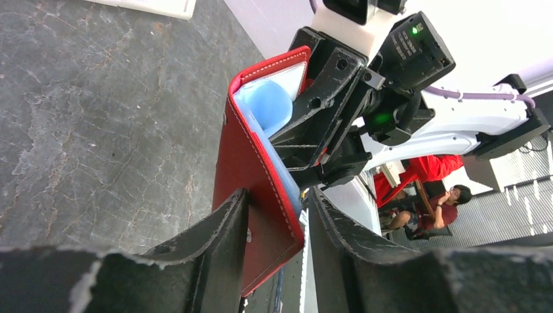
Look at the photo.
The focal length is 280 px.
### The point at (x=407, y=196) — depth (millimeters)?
Around 3496 millimeters.

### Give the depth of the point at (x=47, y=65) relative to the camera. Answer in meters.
Depth: 0.24 meters.

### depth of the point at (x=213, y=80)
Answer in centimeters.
Looks like 45 centimeters.

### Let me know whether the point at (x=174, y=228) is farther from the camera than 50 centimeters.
no

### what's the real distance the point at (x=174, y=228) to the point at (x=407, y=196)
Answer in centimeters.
The distance is about 367 centimeters.

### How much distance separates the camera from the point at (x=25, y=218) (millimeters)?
It's 194 millimeters away.

